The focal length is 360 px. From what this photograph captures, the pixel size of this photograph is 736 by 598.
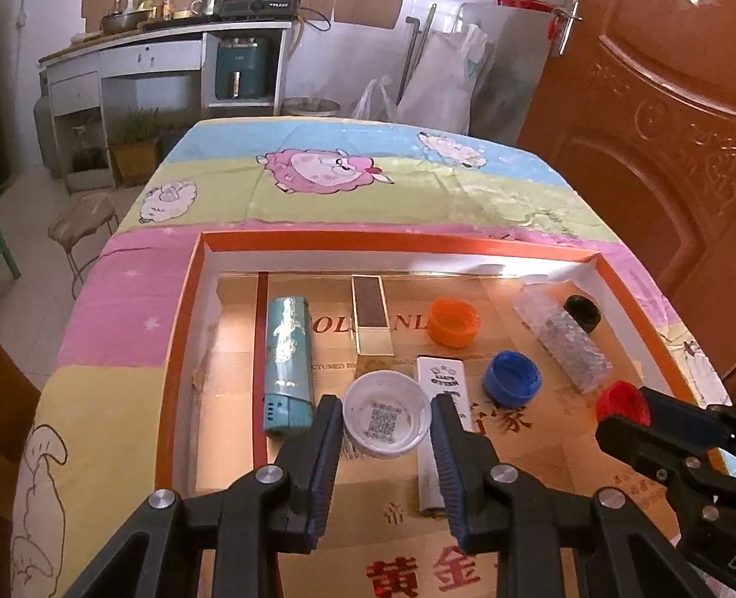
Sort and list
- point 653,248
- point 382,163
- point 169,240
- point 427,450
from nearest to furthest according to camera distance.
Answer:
point 427,450, point 169,240, point 382,163, point 653,248

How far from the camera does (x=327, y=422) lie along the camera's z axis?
0.10 m

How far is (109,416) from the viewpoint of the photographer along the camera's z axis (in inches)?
5.39

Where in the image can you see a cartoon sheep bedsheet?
(333, 177)

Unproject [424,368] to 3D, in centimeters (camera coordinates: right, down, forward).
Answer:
(2.7, 3.3, 17.0)

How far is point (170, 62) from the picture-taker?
3.500 feet

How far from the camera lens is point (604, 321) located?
239mm

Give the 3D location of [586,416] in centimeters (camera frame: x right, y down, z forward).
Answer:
(12.7, 6.8, 17.5)

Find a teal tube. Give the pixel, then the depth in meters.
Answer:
(289, 360), 0.162 meters

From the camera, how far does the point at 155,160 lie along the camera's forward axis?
1.36 meters

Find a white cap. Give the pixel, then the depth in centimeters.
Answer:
[386,421], 12.1 centimeters

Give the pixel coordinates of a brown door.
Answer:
[716,135]

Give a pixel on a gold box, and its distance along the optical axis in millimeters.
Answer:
(371, 321), 181 millimeters

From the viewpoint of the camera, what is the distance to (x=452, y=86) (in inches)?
44.67

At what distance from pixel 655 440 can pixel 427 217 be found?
0.809ft

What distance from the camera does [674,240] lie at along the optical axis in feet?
1.56

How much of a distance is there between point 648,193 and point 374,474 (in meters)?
0.72

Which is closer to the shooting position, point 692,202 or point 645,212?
point 692,202

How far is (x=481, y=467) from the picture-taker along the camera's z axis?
80 millimetres

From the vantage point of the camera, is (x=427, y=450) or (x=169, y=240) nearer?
(x=427, y=450)

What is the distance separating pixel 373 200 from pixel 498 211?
5.05 inches

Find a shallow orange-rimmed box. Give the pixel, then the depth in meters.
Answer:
(189, 312), 0.166 meters

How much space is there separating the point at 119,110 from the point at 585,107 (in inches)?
72.73
